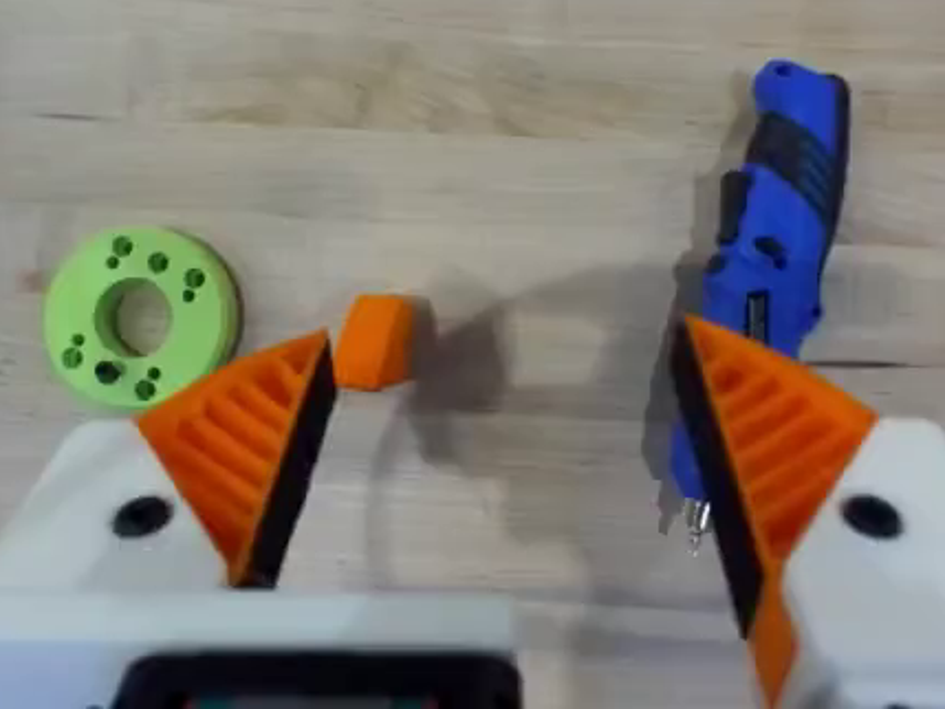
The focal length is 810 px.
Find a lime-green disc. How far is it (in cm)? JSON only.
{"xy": [124, 379], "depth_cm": 37.9}
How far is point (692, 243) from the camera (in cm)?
39.6
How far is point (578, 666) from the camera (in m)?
0.386
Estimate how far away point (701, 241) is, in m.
0.396
